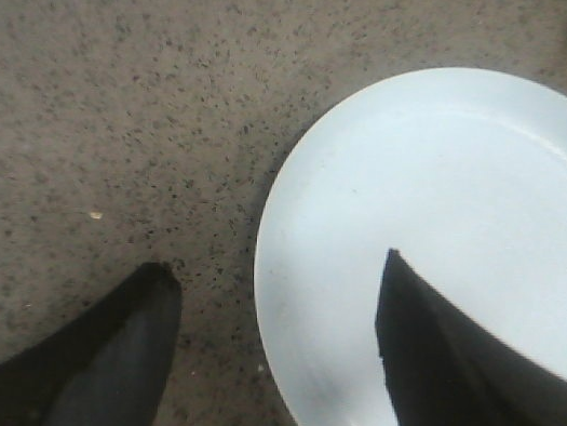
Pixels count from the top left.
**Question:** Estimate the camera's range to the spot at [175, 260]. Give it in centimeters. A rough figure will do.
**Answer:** The depth of the spot at [175, 260] is 21 cm.

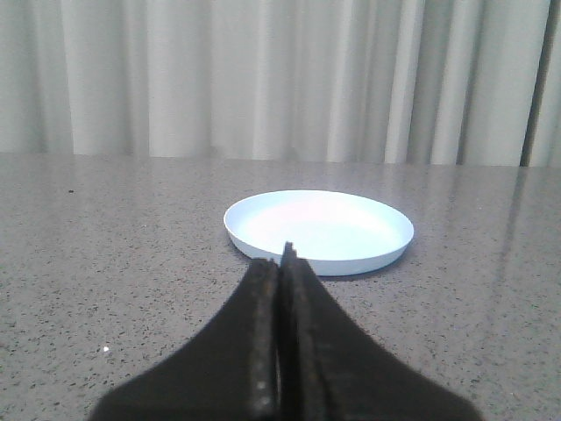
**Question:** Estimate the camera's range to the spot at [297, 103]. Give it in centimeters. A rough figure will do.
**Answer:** The depth of the spot at [297, 103] is 75 cm.

